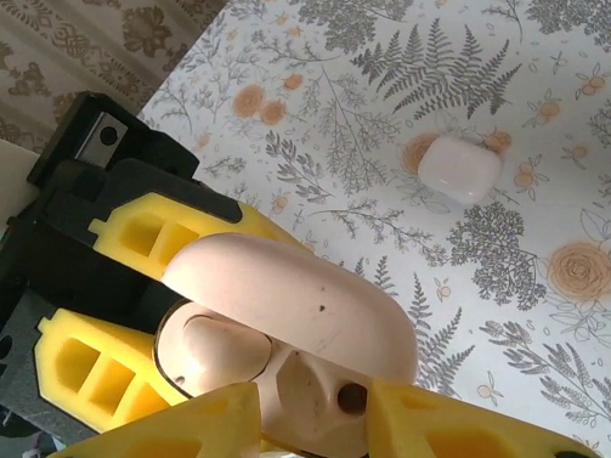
Depth to point (20, 297), please. (Unit: cm) Round it. Return JSON.
=> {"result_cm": 13}
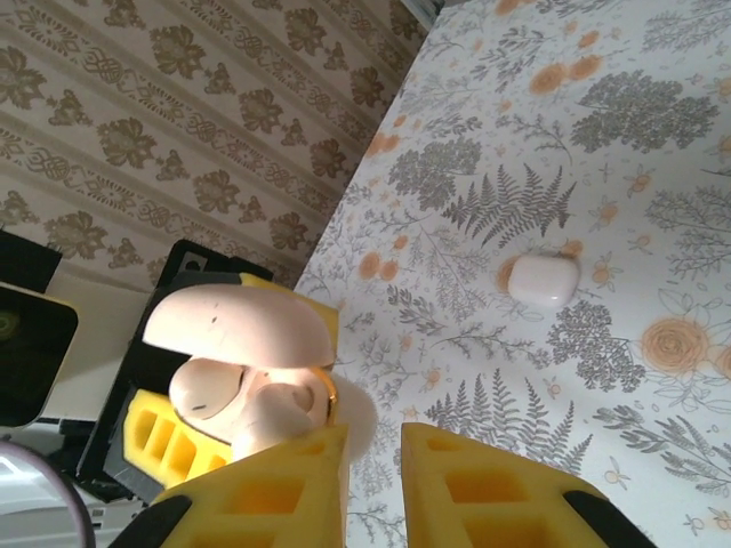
Depth to point (448, 123), please. (Unit: cm) Round it. Return JSON.
=> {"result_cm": 60}
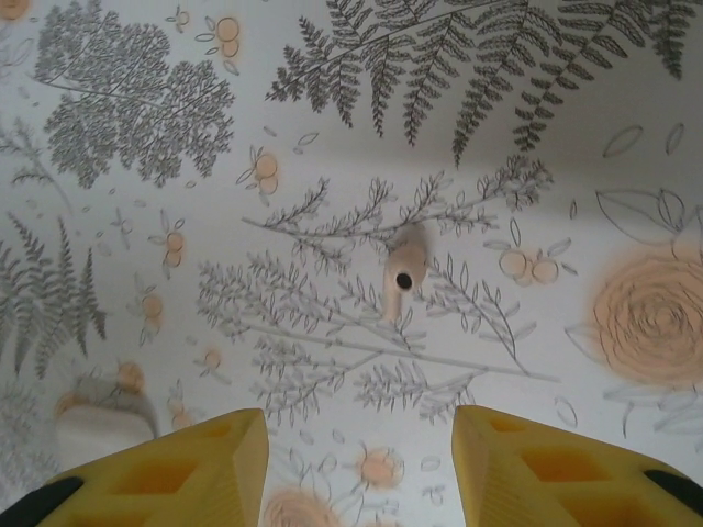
Depth to point (510, 483), please. (Unit: cm) Round it. Return JSON.
=> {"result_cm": 6}
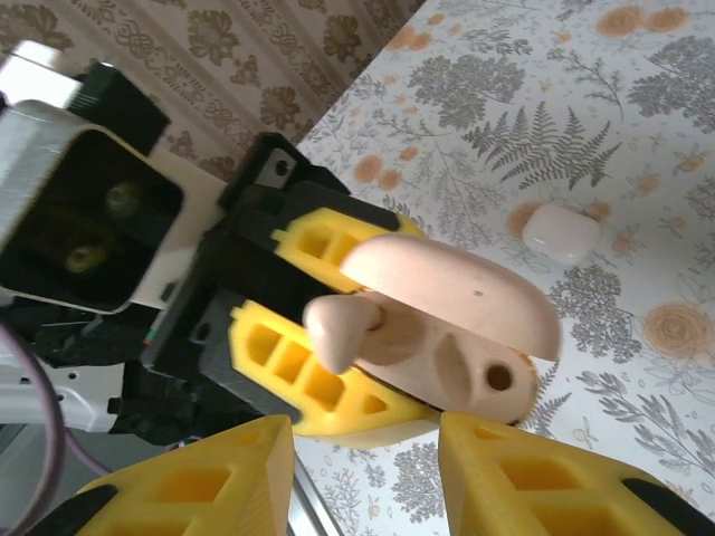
Depth to point (159, 128), please. (Unit: cm) Round it. Return JSON.
=> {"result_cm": 12}
